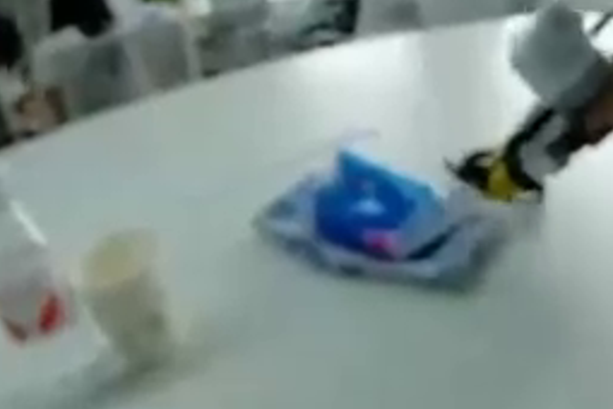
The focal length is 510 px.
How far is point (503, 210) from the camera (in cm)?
46.1
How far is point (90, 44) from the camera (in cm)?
136.7
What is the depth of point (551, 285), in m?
0.361
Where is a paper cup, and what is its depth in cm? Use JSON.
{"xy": [121, 287], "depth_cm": 31.3}
